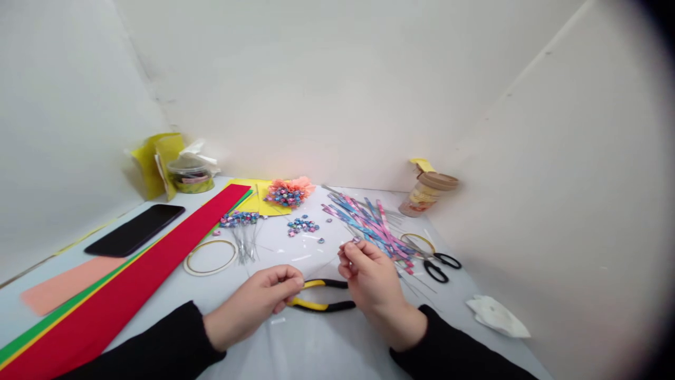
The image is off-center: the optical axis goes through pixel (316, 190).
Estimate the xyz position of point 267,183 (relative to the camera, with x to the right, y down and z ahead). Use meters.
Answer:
(-0.166, -0.031, 0.563)

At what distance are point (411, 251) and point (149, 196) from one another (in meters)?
0.67

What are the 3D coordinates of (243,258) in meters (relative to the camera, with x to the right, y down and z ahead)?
(-0.142, 0.177, 0.324)

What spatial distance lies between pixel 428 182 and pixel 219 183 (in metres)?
0.64

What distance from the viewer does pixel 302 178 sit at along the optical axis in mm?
535

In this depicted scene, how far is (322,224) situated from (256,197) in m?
0.22

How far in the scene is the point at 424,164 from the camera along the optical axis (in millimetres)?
492

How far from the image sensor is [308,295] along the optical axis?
28.2 cm

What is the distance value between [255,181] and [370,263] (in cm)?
47.5

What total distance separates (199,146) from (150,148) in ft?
0.45

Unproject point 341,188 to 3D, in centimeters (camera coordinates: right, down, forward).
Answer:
(9.6, -0.8, 61.5)

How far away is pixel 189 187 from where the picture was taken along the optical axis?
18.56 inches

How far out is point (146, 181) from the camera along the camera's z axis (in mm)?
386

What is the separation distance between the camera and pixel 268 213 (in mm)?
438

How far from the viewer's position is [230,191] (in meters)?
0.48

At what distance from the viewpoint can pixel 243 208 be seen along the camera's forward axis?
438mm

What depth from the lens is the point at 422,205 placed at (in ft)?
1.54
